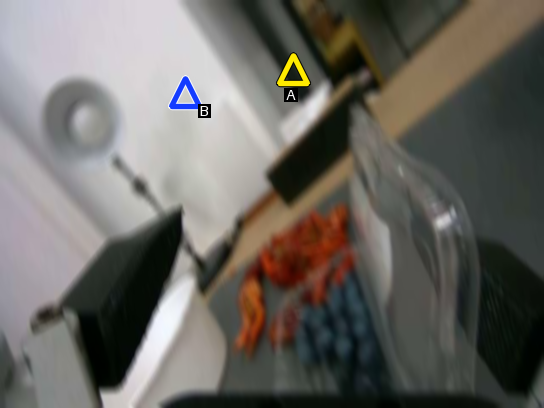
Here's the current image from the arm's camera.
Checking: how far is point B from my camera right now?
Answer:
Estimated at 75.4 cm.
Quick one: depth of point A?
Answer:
The depth is 79.6 cm.
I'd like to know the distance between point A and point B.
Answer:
Close to 31.1 cm.
